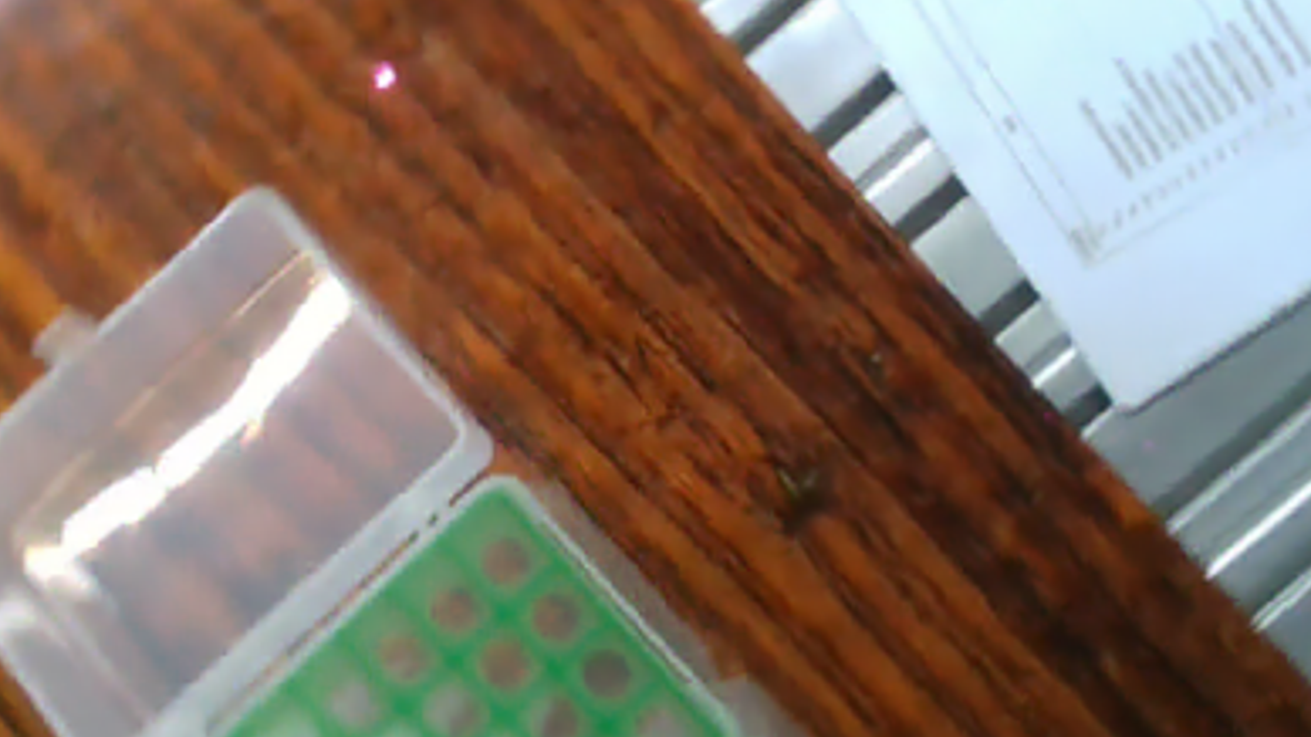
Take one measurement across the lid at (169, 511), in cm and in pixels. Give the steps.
Real span ≈ 15.5 cm
Endpoints: (6, 662), (382, 317)
Span in the image = √((382 − 6)² + (662 − 317)²) = 510 px
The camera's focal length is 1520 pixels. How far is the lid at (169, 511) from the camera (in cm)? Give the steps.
Depth = focal length × real span ÷ span in the image = 1520 × 15.5 ÷ 510 = 46.2 cm
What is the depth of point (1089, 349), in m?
0.443
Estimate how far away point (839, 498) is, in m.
0.449
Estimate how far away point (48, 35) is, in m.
0.462
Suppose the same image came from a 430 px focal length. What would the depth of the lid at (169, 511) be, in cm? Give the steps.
Depth = focal length × real span ÷ span in the image = 430 × 15.5 ÷ 510 = 13.1 cm
